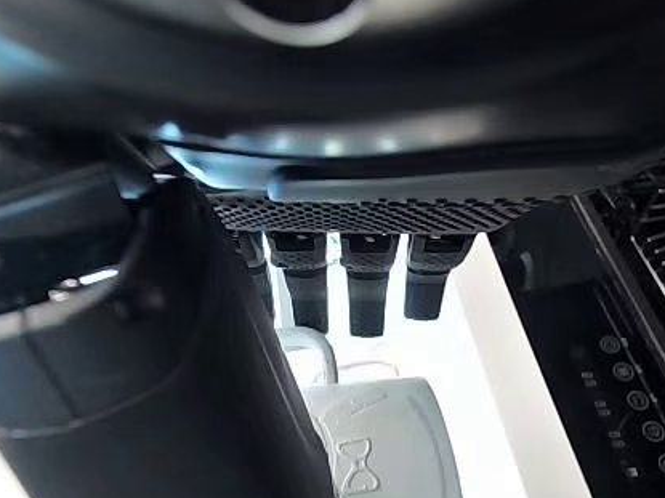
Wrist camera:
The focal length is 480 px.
I'd like the distance from the camera to the point at (x=569, y=13). (in millimeters) Number only. Answer: 47
Is it the point at (x=563, y=56) or the point at (x=281, y=402) that's farther from the camera? Answer: point at (x=281, y=402)
what is distance of the point at (x=120, y=359) to the camera
(in millimeters) Number only. Answer: 53
Find the distance between the point at (x=577, y=108) and the camera. (in millimeters) Number only. Answer: 54
Estimate the true distance between the point at (x=491, y=183) and the point at (x=577, y=108). (in millimeters) Number only. Answer: 14
Please tell me the depth of the point at (x=491, y=183) as seen from the camera. (in millimeters) Number only. Answer: 65
Please determine how far apart the point at (x=569, y=13) and the point at (x=563, y=56) are. (in millimeters) Number only. Answer: 4
What's the straight distance from the point at (x=281, y=402) over to the point at (x=173, y=476) in millimeters? Number only. Answer: 19
